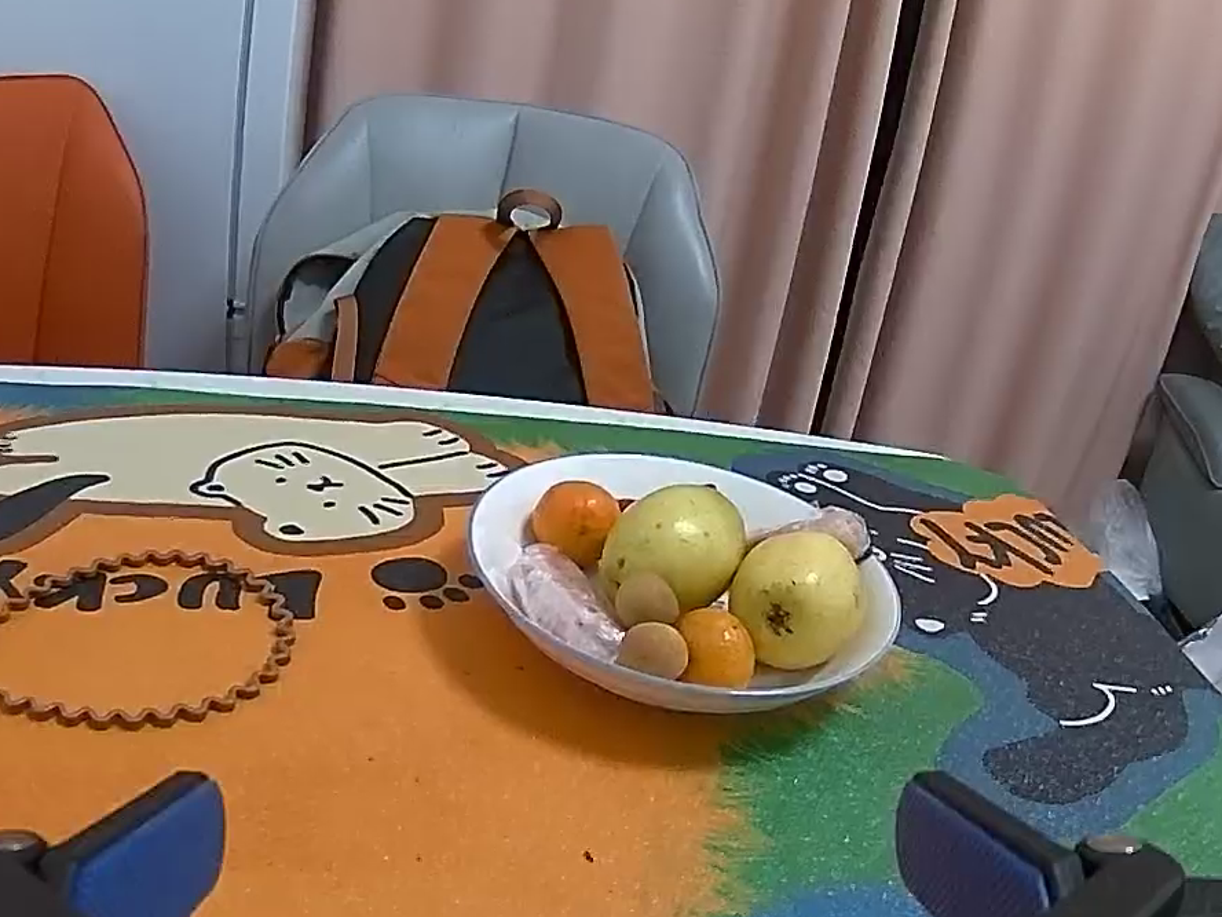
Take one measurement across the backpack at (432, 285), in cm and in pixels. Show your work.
Physical span ≈ 33.7 cm
Opposite edges: (291, 272), (639, 305)
Span in the image = √((639 − 291)² + (305 − 272)²) = 350 px
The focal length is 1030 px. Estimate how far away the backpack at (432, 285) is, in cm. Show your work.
Distance = focal length × physical span / span in the image = 1030 × 33.7 / 350 = 99.2 cm
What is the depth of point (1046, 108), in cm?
164.0
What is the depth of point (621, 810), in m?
0.380
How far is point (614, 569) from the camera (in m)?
0.453
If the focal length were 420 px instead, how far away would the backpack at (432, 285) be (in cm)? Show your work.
Distance = focal length × physical span / span in the image = 420 × 33.7 / 350 = 40.4 cm
